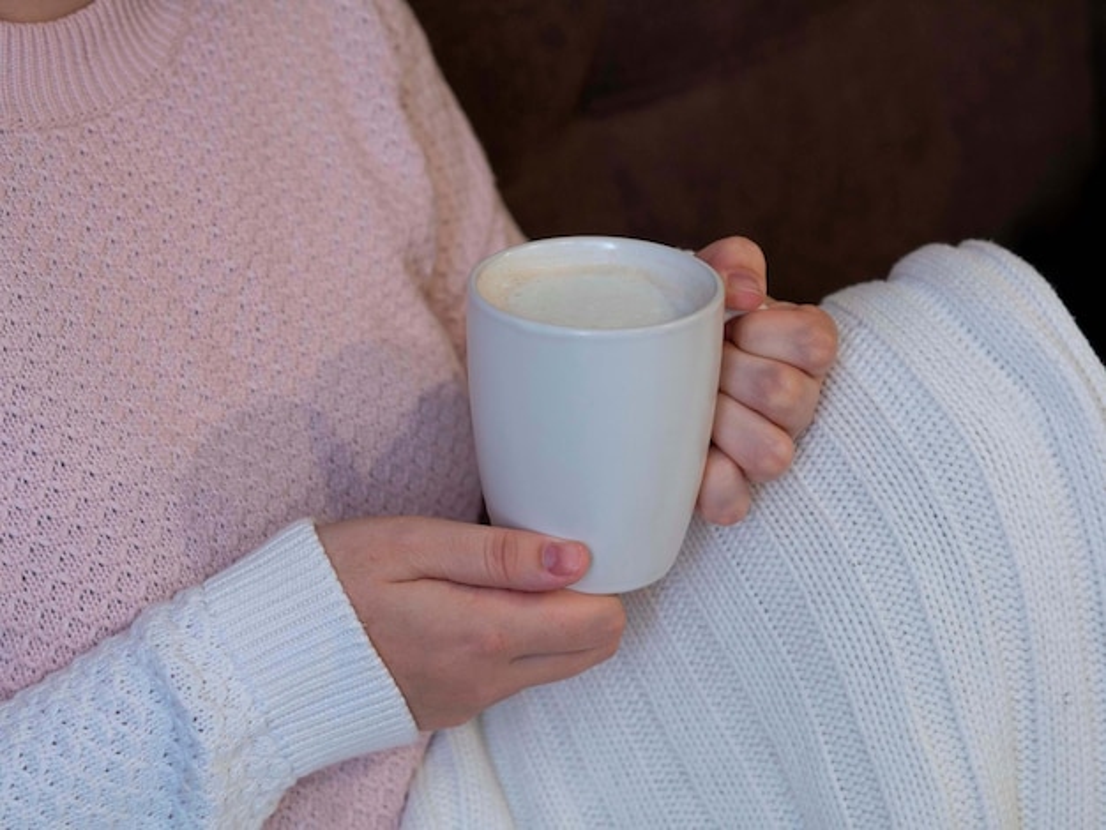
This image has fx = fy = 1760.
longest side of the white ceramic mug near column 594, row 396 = 0.118 m
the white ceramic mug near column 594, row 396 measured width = 0.081 m
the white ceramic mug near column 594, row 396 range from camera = 0.561 m
